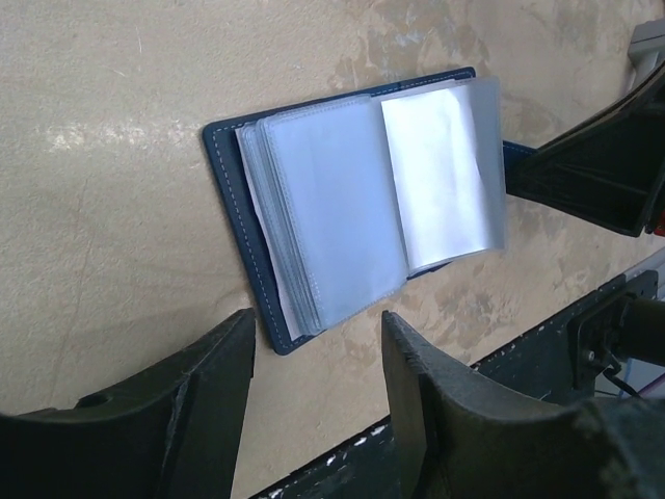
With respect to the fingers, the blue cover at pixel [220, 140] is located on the left.
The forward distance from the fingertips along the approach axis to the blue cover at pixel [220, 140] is 56 mm.
